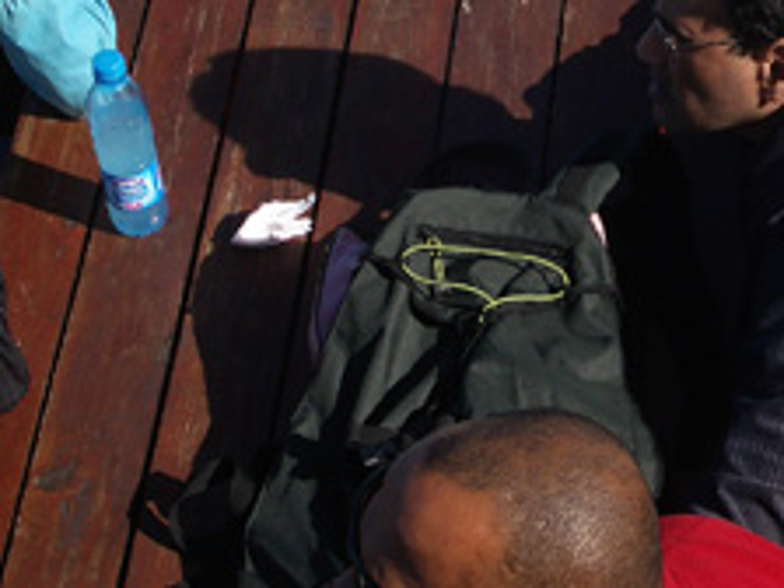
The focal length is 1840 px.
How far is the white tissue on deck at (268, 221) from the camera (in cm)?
287.2
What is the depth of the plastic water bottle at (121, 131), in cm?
288.9
